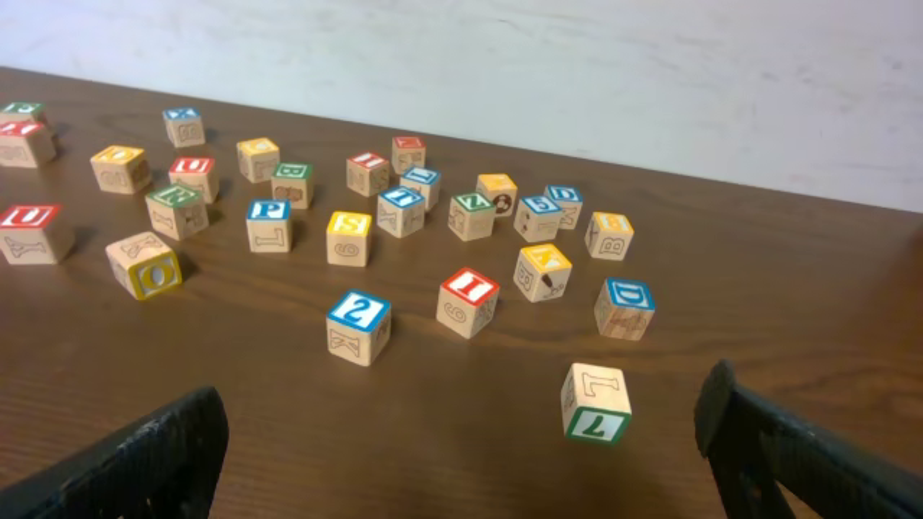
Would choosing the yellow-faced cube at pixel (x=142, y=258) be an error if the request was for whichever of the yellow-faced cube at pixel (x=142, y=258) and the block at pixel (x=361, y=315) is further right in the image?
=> yes
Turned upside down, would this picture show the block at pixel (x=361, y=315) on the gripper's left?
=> no
